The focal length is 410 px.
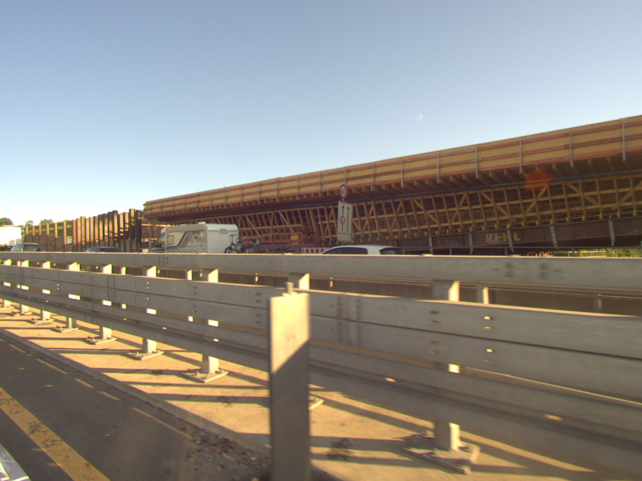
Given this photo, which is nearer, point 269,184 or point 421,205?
point 421,205

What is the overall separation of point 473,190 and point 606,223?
561 cm

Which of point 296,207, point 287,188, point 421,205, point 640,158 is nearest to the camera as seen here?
point 640,158

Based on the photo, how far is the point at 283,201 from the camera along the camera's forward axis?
26.5 m

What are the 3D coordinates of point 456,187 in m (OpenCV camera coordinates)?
(6.71, -2.58, 20.44)

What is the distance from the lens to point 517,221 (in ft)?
65.9

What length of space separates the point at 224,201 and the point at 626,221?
919 inches

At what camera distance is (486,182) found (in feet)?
68.4

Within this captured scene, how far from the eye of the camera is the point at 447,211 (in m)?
24.3

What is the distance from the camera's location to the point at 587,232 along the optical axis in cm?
1807

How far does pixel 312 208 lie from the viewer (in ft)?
87.9

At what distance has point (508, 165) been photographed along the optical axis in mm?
17476

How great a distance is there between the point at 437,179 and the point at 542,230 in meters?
5.29

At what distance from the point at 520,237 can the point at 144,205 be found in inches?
1227

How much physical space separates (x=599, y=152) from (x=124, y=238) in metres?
38.7

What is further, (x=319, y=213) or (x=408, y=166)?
(x=319, y=213)

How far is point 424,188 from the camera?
22.5m

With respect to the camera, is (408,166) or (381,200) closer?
(408,166)

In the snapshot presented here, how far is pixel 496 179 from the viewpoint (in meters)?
18.6

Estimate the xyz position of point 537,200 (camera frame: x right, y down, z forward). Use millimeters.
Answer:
(10017, -1792, 19104)

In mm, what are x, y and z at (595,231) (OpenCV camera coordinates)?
(11809, -360, 17881)

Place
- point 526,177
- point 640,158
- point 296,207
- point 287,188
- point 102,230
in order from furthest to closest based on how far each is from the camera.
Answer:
point 102,230, point 296,207, point 287,188, point 526,177, point 640,158

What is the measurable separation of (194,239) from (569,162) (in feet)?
59.4
